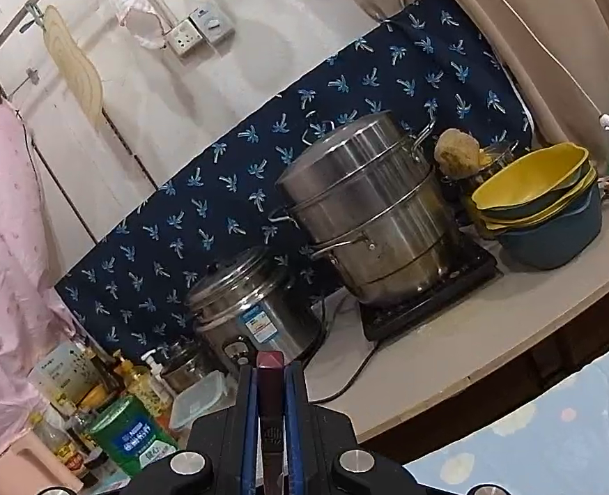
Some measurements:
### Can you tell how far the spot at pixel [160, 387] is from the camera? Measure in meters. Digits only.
1.078

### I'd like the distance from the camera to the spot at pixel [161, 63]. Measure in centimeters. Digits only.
115.2

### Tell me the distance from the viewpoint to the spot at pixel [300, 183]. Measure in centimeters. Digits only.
77.4

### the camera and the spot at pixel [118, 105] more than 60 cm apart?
Yes

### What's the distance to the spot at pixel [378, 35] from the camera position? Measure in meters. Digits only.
1.001

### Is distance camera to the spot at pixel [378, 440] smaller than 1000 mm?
Yes

